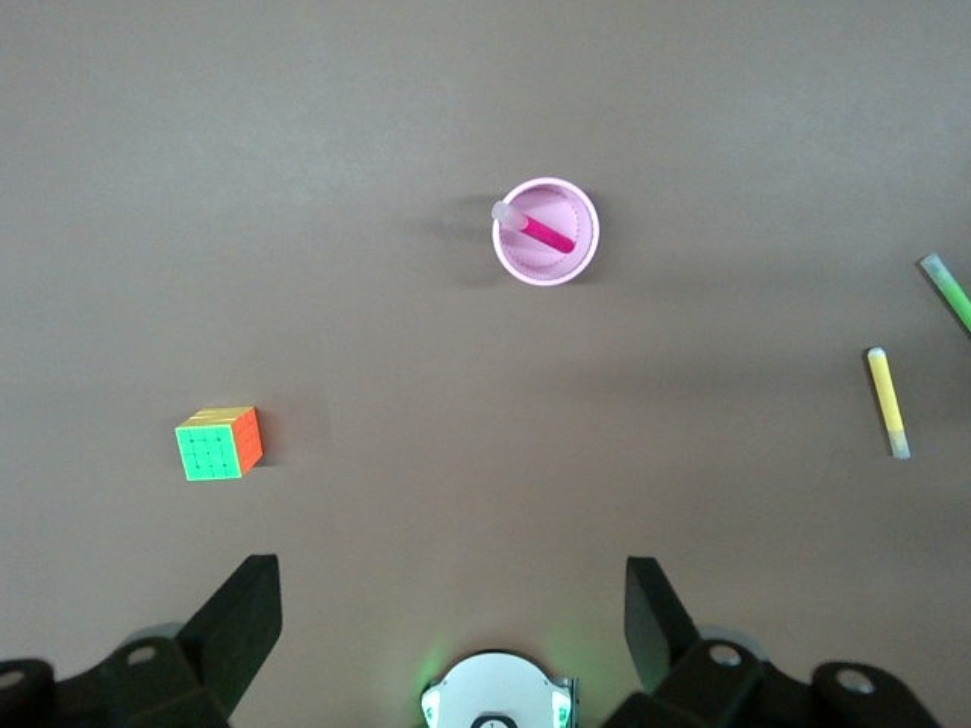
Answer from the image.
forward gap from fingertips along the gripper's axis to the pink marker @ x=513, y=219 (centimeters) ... 35.1
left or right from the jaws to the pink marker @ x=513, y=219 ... right
